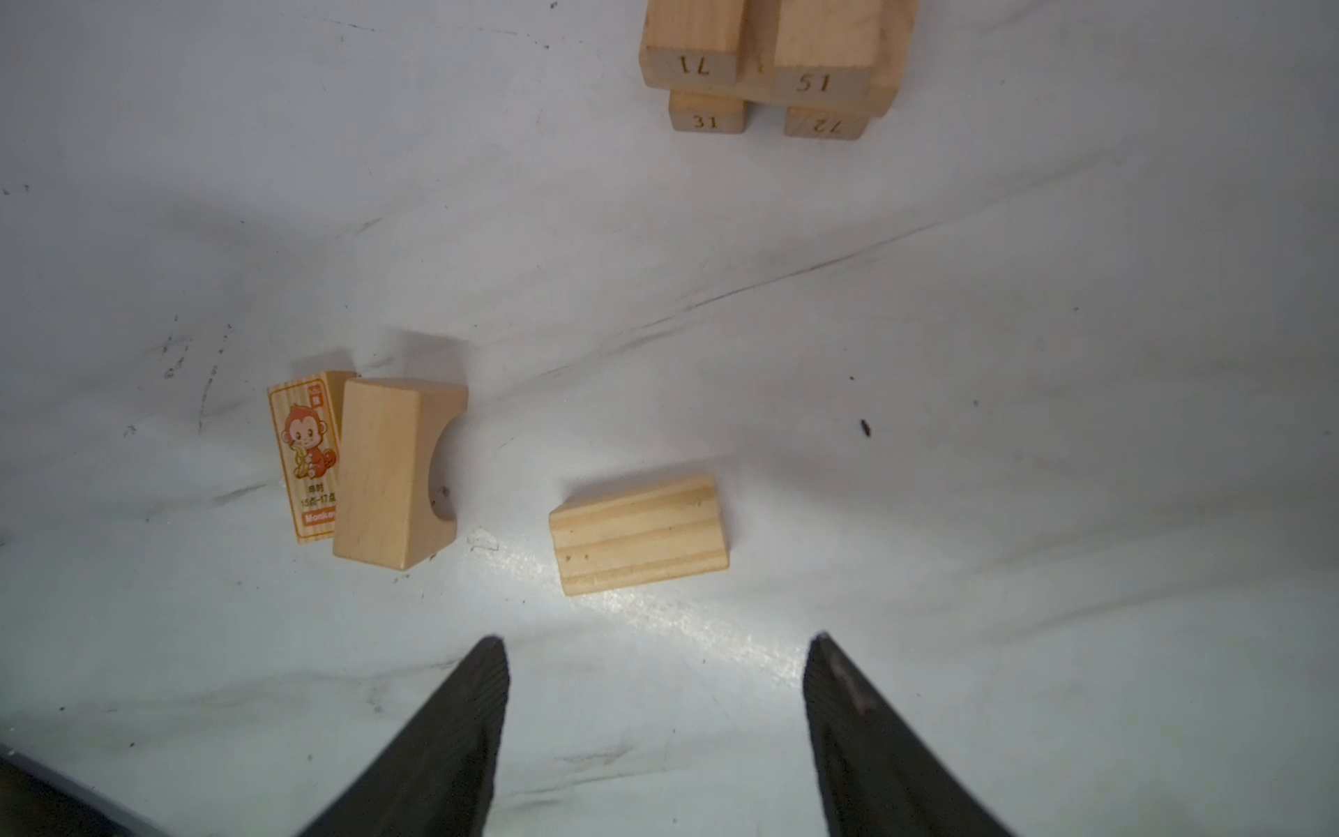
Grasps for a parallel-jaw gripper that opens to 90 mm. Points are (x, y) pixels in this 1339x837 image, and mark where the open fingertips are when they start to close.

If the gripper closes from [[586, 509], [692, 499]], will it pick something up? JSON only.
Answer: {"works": false, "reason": "too_narrow"}

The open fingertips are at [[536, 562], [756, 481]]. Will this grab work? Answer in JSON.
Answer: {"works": true}

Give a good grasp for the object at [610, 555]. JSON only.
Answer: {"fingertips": [[626, 455], [659, 603]]}

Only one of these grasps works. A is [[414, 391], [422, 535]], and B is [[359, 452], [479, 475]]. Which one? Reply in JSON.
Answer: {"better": "B", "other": "too_narrow"}

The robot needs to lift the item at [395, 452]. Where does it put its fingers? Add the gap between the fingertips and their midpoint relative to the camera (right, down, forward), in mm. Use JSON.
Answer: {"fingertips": [[405, 575], [437, 348]], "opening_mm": 86, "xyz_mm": [-90, 25, 182]}

